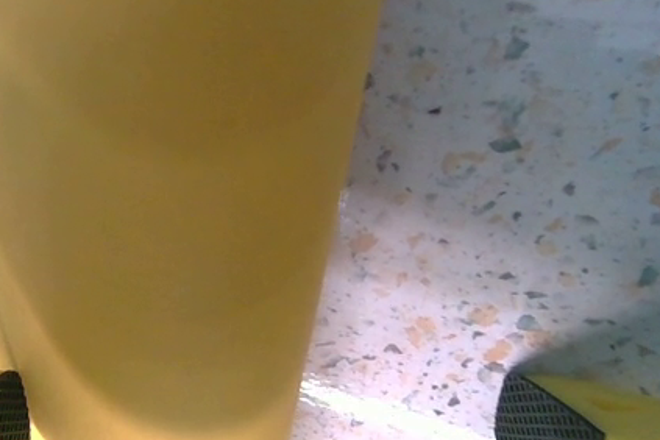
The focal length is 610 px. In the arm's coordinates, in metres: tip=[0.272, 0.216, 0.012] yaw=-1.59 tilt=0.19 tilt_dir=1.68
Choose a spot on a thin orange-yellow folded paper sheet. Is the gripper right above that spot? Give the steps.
Thin orange-yellow folded paper sheet: pixel (83, 105)
Going straight down, the gripper lands at: (266, 388)
Gap right in the image ~ -0.022 m
Gap up in the image ~ 0.047 m
Image right, in the arm's axes = (cos(yaw), sin(yaw)) = (cos(-1.59), sin(-1.59)) = (-0.019, -1.000)
Image up, in the arm's axes = (-sin(yaw), cos(yaw)) = (1.000, -0.019)
Move = gap right * image right + gap up * image up = -0.022 * (-0.019, -1.000) + 0.047 * (1.000, -0.019) = (0.047, 0.021) m
Goal = tip + move = (0.272, 0.216) + (0.047, 0.021) = (0.319, 0.237) m
Distance to move = sqrt(0.047**2 + 0.021**2) = 0.051 m
Lined up (within 0.02 m)? 0.051 >= 0.02, so no
